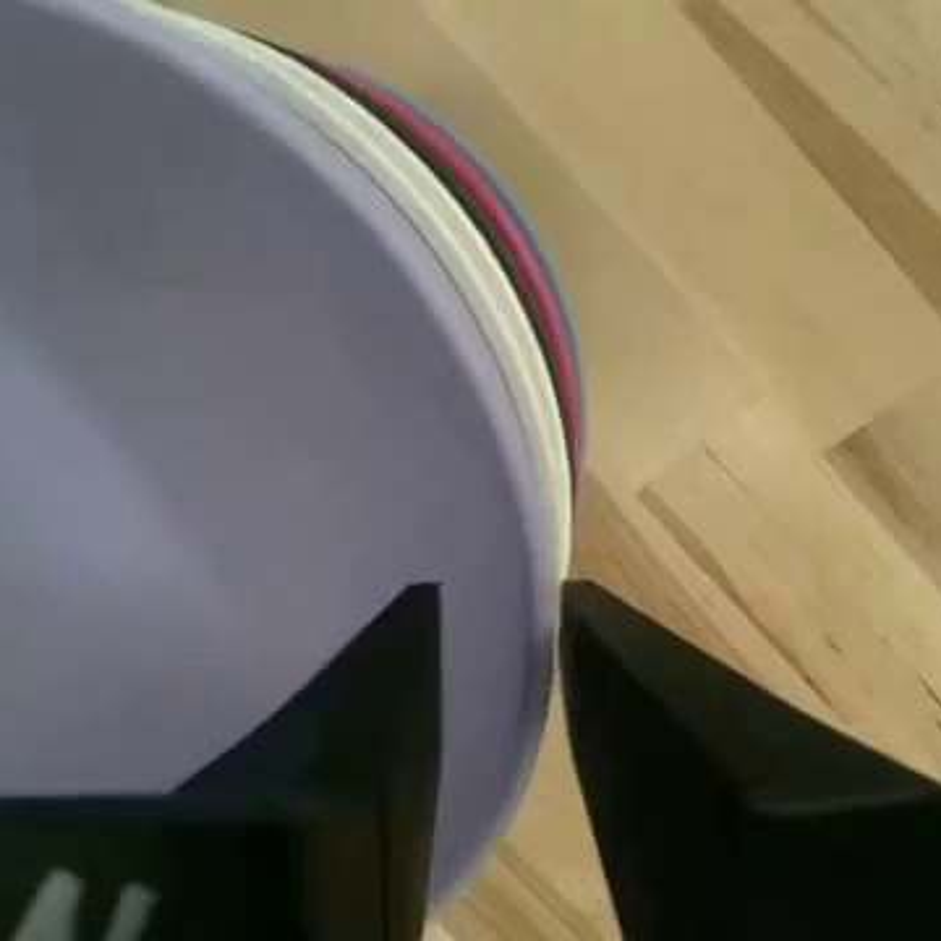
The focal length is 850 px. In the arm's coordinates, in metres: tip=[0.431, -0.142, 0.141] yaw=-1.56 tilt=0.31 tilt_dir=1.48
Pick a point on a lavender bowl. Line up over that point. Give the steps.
Lavender bowl: pixel (24, 448)
Spot straight below the gripper: (622, 385)
Error right in the picture: about -0.087 m
Error up in the picture: about 0.010 m (measured in the arm's xy plane; from this camera angle, the point appears below the landing spot)
Picture right, in the arm's axes = (cos(yaw), sin(yaw)) = (cos(-1.56), sin(-1.56)) = (0.011, -1.000)
Picture up, in the arm's axes = (-sin(yaw), cos(yaw)) = (1.000, 0.011)
Move = error right * picture right + error up * picture up = -0.087 * (0.011, -1.000) + 0.010 * (1.000, 0.011) = (0.009, 0.087) m
Goal = tip + move = (0.431, -0.142) + (0.009, 0.087) = (0.440, -0.055) m
Length of the move = sqrt(0.009^2 + 0.087^2) = 0.087 m
Lined up to begin with (within 0.02 m)? 0.087 >= 0.02, so no
